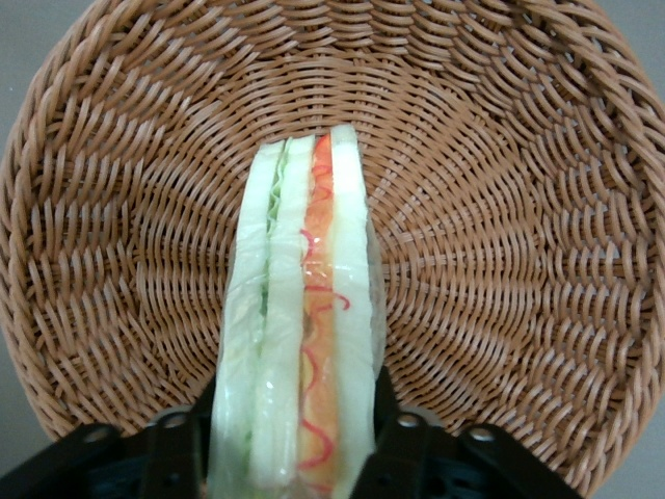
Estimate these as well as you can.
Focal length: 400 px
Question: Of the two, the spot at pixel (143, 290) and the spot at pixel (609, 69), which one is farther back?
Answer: spot at pixel (143, 290)

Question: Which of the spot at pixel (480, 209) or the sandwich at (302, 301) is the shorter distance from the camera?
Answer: sandwich at (302, 301)

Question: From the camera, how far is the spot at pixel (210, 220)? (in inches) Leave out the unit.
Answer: 8.3

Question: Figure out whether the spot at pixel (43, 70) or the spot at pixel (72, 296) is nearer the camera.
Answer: spot at pixel (43, 70)

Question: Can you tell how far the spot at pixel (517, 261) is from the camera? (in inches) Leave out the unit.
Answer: 8.0

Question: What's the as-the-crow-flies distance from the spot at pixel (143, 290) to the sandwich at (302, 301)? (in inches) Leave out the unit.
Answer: 5.0

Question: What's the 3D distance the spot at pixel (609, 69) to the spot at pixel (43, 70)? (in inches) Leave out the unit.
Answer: 8.6

